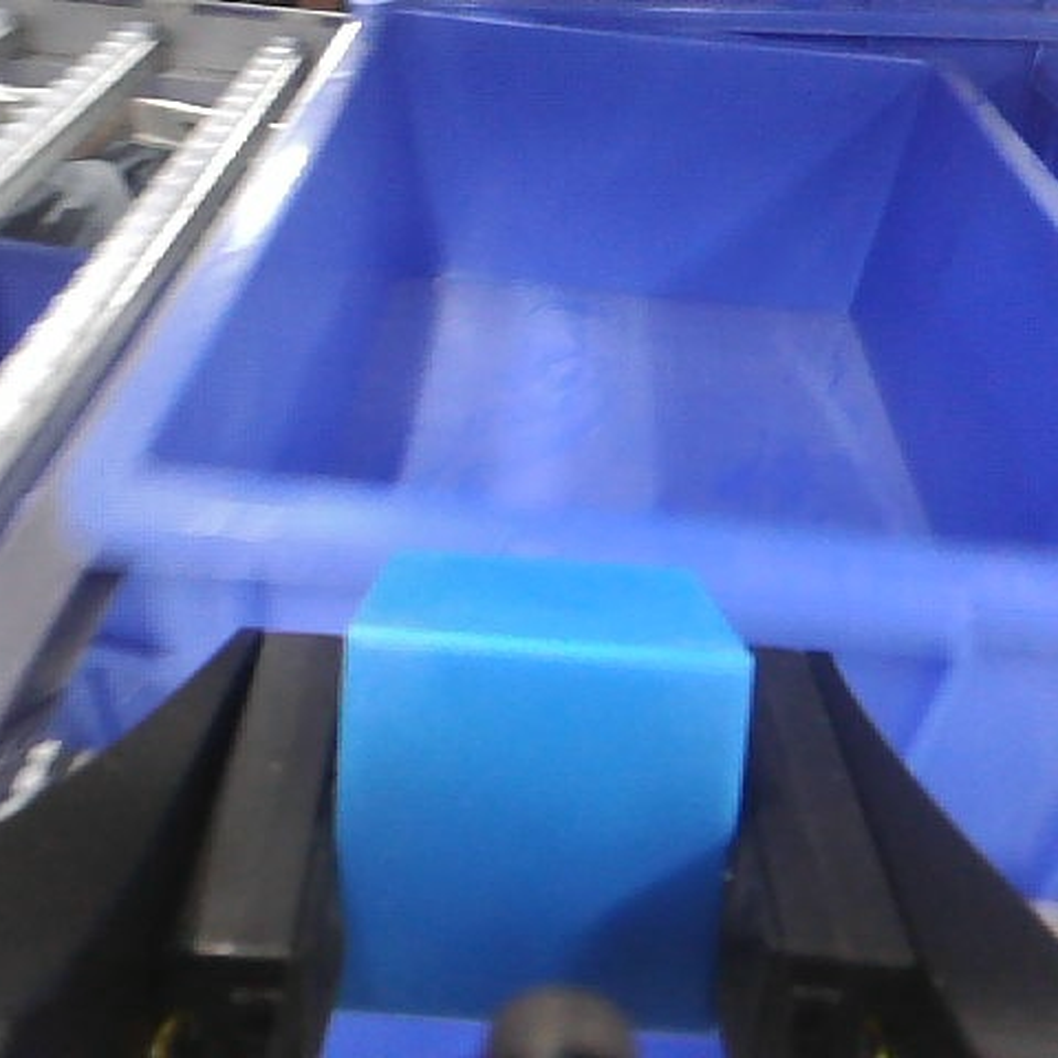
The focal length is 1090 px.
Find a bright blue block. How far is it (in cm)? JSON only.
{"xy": [545, 715], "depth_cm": 9.0}
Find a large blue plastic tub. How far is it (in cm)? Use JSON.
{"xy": [757, 318], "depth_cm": 71.6}
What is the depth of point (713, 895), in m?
0.095
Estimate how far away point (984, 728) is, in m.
0.327
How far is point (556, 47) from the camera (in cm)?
64.2
